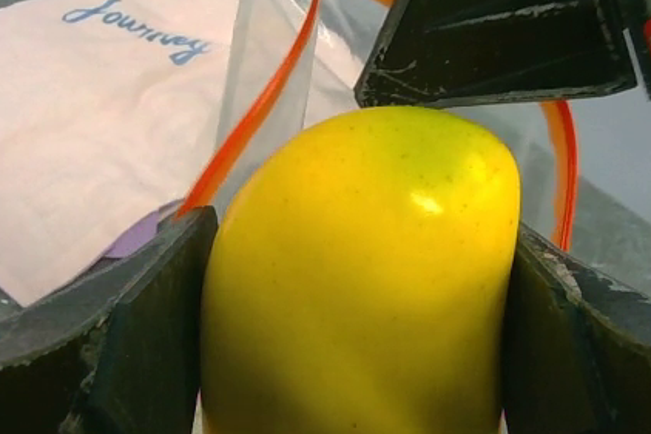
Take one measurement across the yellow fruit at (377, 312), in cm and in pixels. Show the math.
Physical span ≈ 5.5 cm
Edge pixels: (202, 304), (501, 319)
Span in pixels = √((501 - 202)² + (319 - 304)²) = 299 px
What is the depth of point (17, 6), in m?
0.53
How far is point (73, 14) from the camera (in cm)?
53.8
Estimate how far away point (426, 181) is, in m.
0.10
